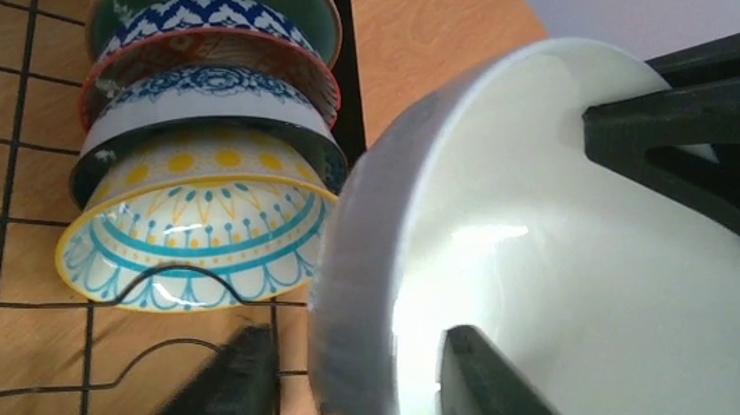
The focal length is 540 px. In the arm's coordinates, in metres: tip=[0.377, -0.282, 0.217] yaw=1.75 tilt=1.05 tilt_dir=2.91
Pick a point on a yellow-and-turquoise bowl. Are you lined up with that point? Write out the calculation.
Yellow-and-turquoise bowl: pixel (226, 202)
Spot straight below the gripper: (100, 400)
Gap right in the picture ≈ 0.034 m
Gap up in the picture ≈ 0.094 m
Picture right, in the arm's axes = (cos(yaw), sin(yaw)) = (cos(1.75), sin(1.75)) = (-0.178, 0.984)
Picture up, in the arm's axes = (-sin(yaw), cos(yaw)) = (-0.984, -0.178)
Move = gap right × picture right + gap up × picture up = 0.034 × (-0.178, 0.984) + 0.094 × (-0.984, -0.178) = (-0.099, 0.017) m
New position = tip + move = (0.377, -0.282) + (-0.099, 0.017) = (0.278, -0.265) m
Distance to move = √((-0.099)² + 0.017²) = 0.100 m
Lined up (within 0.02 m)? 0.100 ≥ 0.02, so no
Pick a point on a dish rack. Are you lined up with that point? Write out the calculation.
Dish rack: pixel (349, 126)
Spot straight below the gripper: (100, 400)
Gap right in the picture ≈ 0.089 m
Gap up in the picture ≈ 0.144 m
Picture right, in the arm's axes = (cos(yaw), sin(yaw)) = (cos(1.75), sin(1.75)) = (-0.178, 0.984)
Picture up, in the arm's axes = (-sin(yaw), cos(yaw)) = (-0.984, -0.178)
Move = gap right × picture right + gap up × picture up = 0.089 × (-0.178, 0.984) + 0.144 × (-0.984, -0.178) = (-0.158, 0.062) m
New position = tip + move = (0.377, -0.282) + (-0.158, 0.062) = (0.219, -0.220) m
Distance to move = √((-0.158)² + 0.062²) = 0.170 m
Lined up (within 0.02 m)? 0.170 ≥ 0.02, so no
